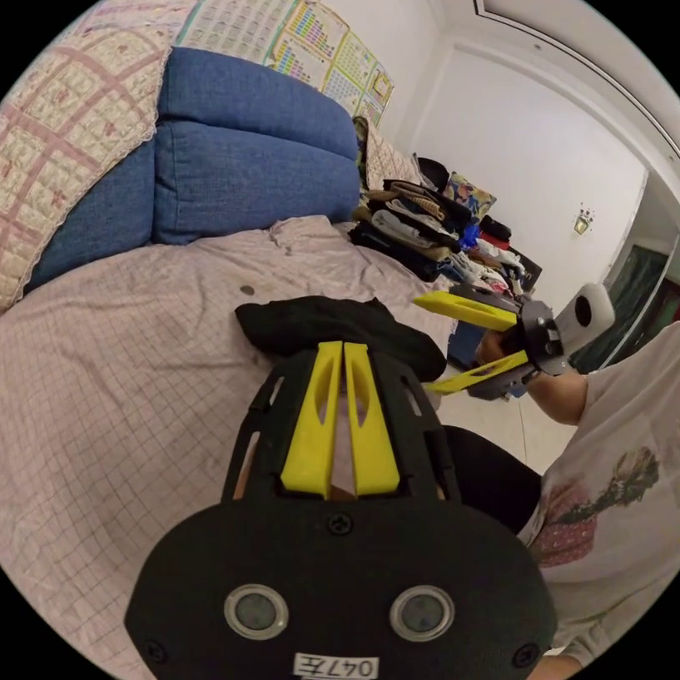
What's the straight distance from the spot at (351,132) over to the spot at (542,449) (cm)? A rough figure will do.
Approximately 257cm.

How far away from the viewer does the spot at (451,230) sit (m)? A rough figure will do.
0.88m from the camera.

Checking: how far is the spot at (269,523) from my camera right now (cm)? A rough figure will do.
Its depth is about 5cm.

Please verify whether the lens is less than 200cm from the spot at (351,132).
yes

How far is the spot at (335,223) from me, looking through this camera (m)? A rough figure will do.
Roughly 1.16m from the viewpoint.

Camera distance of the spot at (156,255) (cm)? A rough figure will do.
Its depth is about 47cm.

